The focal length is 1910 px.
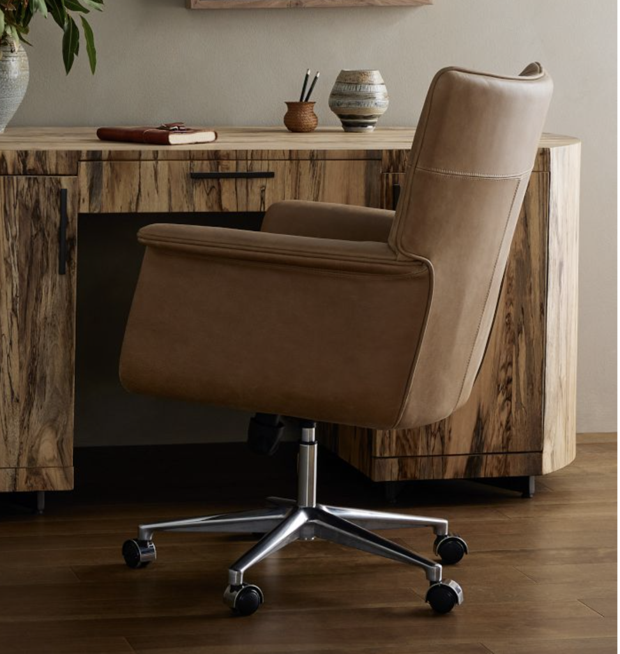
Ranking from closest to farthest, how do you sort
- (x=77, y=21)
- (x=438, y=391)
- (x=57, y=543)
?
(x=438, y=391), (x=57, y=543), (x=77, y=21)

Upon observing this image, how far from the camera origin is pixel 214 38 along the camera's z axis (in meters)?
5.21

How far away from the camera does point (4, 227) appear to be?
13.7ft

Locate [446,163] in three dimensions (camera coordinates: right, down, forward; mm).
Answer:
(232, -278, 3239)

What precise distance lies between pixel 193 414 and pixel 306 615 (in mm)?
1948

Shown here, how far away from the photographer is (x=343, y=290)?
337cm

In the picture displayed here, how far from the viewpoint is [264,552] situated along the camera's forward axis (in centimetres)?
362

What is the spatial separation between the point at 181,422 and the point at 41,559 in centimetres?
148

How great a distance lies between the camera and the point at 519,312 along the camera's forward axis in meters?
4.56

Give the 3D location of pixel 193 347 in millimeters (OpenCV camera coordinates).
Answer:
(-214, 37, 3488)

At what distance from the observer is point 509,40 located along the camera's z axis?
17.7ft

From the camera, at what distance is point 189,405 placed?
545 cm

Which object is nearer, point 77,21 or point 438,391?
point 438,391

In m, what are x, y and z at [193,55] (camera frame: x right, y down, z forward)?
(-0.32, -0.74, 5.21)

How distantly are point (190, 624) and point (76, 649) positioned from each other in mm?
257

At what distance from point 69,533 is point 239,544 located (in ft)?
1.30

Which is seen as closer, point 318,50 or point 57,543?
point 57,543

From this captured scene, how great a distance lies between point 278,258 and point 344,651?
697 mm

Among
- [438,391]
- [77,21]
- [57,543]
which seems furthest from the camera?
[77,21]

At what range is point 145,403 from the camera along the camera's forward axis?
5375 millimetres

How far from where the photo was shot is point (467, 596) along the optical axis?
3.71m

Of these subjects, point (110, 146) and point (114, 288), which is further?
point (114, 288)

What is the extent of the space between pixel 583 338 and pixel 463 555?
5.76 ft
